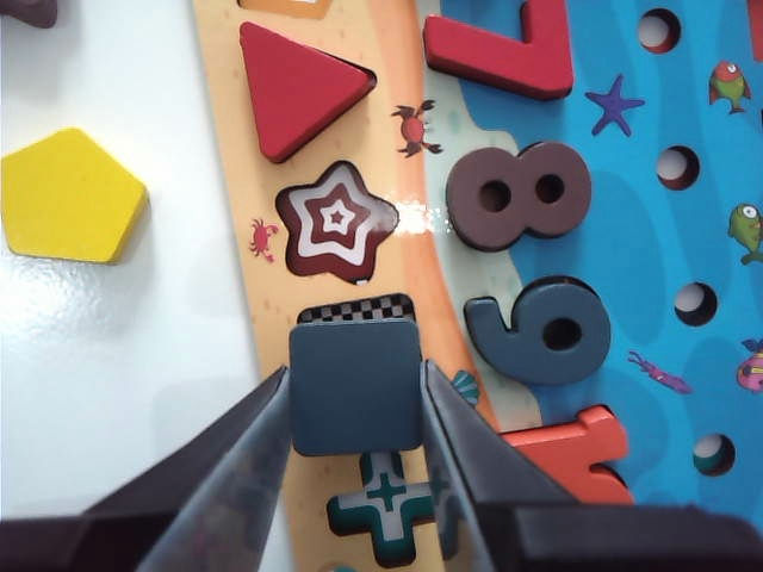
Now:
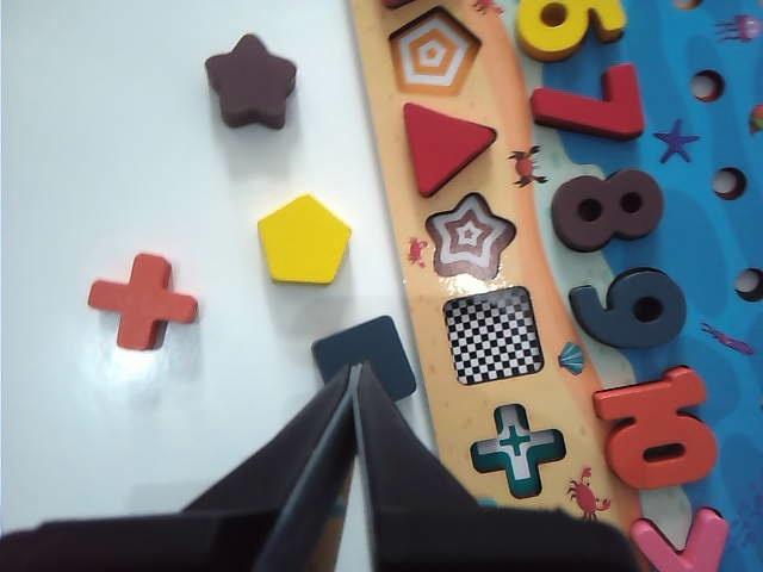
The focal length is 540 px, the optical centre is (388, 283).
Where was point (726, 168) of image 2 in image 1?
[675, 147]
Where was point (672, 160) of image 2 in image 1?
[608, 131]
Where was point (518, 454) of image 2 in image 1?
[389, 509]
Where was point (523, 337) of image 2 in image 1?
hidden
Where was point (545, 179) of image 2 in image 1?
[439, 148]
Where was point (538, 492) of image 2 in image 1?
[410, 560]
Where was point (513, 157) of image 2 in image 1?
[398, 115]
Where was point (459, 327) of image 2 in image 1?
hidden
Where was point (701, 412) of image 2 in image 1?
[620, 468]
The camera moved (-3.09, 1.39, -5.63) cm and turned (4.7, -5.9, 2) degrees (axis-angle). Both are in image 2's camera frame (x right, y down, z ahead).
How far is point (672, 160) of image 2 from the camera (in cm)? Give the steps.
Same point in image 1: (608, 131)
Lens distortion: small
With the camera's turn undone = (608, 131) rotated by (-4.7, 5.9, -2) degrees = (666, 163)
Disparity in x = 666 - 672 = -6 px, too small to triangulate
Depth by eye ~ 20.3 cm
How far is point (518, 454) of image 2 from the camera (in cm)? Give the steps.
Same point in image 1: (389, 509)
Lens distortion: small
With the camera's turn undone = (389, 509) rotated by (-4.7, 5.9, -2) degrees = (455, 564)
Disparity in y = 564 - 454 = 110 px
Pixels from centre = 564 - 283 = 281 px
Depth = (focal length * move down - pixels from centre * move ahead) / disparity = (540 * 1.39 - 281 * (-5.63)) / 110 = (750.6 - (-1582.03)) / 110 = 2332.63 / 110 = 21.2 cm
